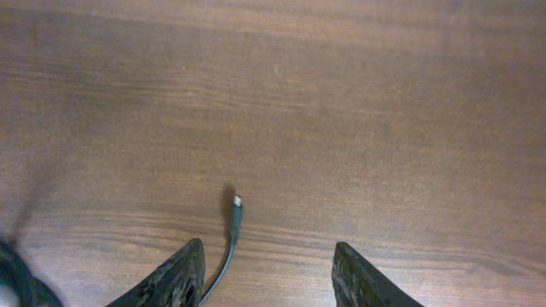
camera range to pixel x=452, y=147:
342 mm
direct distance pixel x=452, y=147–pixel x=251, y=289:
294 mm
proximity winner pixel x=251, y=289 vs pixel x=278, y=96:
pixel x=251, y=289
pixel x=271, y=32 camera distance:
357 mm
